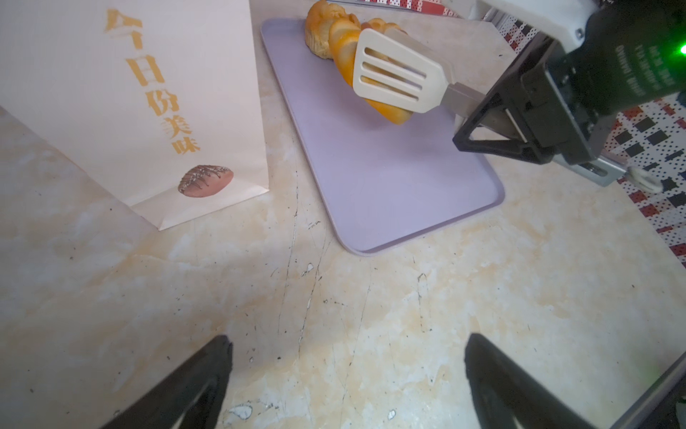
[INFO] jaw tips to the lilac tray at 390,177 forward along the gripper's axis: 242mm
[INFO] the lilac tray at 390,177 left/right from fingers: Right: 59mm
